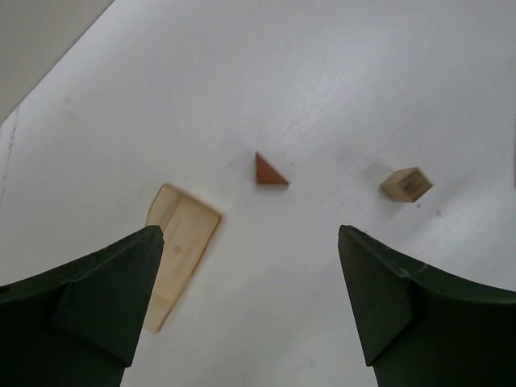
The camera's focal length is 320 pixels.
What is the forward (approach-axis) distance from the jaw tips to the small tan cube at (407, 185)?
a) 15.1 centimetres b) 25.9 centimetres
a
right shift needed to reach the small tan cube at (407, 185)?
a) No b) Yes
b
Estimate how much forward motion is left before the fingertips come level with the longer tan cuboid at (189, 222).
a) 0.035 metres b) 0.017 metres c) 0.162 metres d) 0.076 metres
c
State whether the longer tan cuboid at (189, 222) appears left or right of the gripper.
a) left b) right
a
